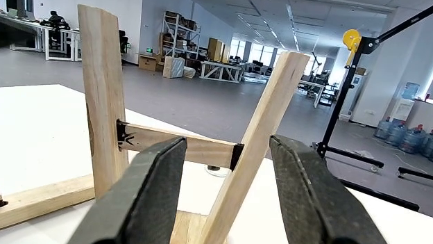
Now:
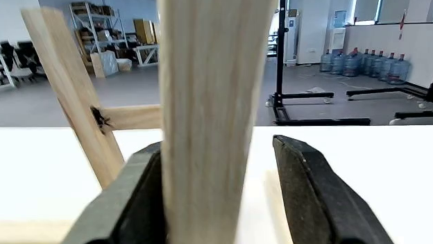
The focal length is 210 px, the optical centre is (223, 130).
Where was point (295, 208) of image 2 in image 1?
on the gripper
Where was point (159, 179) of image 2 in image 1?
on the gripper
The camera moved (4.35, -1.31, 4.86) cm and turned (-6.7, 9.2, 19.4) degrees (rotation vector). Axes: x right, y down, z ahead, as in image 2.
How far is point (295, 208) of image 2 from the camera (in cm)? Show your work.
In image 1: it moves with the camera, so can't triangulate
Depth by eye ≈ 7.2 cm
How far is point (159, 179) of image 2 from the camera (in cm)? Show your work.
In image 1: it moves with the camera, so can't triangulate
Depth by eye ≈ 7.1 cm
